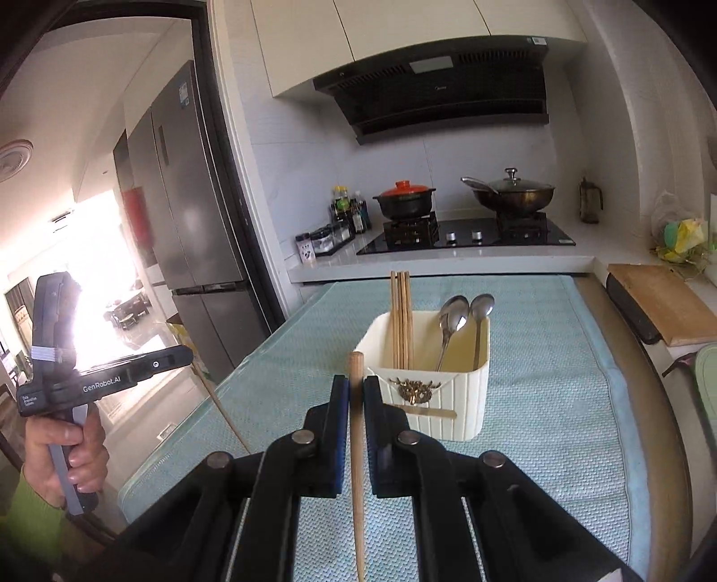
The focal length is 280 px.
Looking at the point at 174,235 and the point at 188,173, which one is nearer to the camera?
the point at 188,173

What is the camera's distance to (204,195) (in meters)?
0.93

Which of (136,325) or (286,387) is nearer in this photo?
(286,387)

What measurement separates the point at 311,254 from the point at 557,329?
84.2 centimetres

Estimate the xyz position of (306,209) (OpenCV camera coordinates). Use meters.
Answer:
(-0.203, -0.429, 1.108)

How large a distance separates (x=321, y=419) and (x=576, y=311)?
0.62 metres

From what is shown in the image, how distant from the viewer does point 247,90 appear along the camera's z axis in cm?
72.7

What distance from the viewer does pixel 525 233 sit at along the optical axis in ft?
2.53

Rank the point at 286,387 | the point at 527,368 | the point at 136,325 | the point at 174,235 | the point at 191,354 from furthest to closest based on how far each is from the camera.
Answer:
the point at 136,325, the point at 174,235, the point at 286,387, the point at 527,368, the point at 191,354

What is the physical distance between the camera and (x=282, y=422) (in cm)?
42.0

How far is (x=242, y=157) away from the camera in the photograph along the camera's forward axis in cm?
77.0

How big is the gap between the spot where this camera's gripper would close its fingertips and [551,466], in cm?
29.9

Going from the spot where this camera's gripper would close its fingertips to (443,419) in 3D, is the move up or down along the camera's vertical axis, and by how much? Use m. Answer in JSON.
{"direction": "down", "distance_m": 0.095}

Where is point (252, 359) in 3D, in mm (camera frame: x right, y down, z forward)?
(-241, 117, 611)

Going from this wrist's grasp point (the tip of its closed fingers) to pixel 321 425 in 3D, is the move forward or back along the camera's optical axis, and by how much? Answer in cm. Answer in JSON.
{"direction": "back", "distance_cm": 4.3}

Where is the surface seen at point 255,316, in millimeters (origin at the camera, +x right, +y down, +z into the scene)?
(-418, 27, 1119)

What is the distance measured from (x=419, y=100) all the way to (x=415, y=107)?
3.7 cm

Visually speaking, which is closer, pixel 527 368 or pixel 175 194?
pixel 527 368

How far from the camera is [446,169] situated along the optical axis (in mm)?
1095

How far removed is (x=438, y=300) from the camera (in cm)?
66.1

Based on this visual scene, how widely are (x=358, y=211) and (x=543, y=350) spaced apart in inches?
42.10

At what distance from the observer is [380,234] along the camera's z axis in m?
1.17

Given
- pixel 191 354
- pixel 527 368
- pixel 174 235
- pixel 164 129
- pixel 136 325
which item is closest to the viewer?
pixel 191 354

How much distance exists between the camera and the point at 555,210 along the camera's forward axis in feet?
3.11

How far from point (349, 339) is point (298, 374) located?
14.0 cm

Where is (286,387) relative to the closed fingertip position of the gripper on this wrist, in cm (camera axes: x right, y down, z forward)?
(-13.1, 11.1, 37.1)

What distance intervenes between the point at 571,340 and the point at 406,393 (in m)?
0.37
